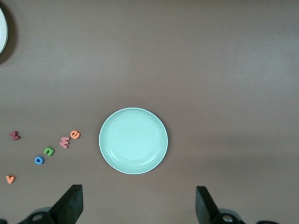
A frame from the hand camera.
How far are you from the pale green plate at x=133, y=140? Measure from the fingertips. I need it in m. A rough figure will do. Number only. 0.42
